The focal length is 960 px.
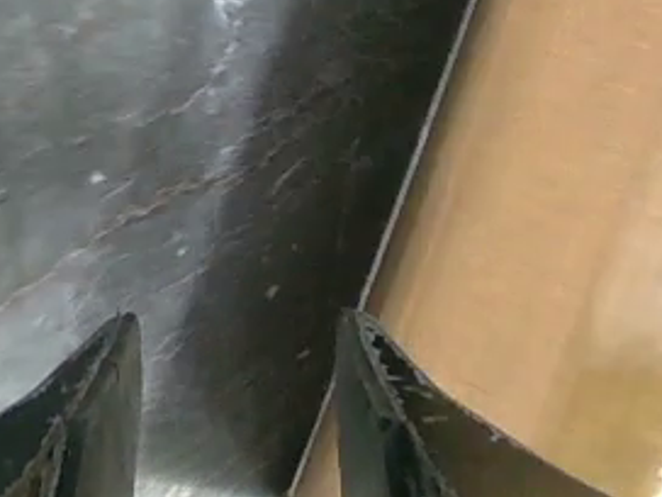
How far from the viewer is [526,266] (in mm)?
154

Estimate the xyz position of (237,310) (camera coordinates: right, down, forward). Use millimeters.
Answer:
(-20, 13, 205)

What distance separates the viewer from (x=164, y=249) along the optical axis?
0.18 m

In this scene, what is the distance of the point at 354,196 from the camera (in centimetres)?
22.4

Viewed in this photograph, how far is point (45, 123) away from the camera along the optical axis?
14.8 cm

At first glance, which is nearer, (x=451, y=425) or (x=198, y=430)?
(x=451, y=425)

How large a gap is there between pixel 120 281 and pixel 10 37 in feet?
0.17

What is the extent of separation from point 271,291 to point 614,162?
0.09 metres

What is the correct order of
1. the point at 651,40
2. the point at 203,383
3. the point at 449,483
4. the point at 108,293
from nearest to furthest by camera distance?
the point at 449,483
the point at 651,40
the point at 108,293
the point at 203,383

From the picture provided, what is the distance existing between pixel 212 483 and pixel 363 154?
84 mm

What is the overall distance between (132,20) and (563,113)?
0.07 metres

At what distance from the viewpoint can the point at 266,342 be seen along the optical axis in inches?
8.61

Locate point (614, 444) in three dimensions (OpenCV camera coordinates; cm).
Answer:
(4.5, 3.1, 15.8)

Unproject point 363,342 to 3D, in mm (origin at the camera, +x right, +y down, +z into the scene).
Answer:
(4, 13, 131)

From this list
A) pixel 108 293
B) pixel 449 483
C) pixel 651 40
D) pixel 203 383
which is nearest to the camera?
pixel 449 483

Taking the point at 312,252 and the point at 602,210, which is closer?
the point at 602,210

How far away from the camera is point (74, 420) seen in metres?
0.10

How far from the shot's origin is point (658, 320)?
0.15 meters

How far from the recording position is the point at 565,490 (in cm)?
8.4

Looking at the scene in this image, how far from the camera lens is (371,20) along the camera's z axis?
20.4 centimetres

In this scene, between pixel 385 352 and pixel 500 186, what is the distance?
4.0 centimetres
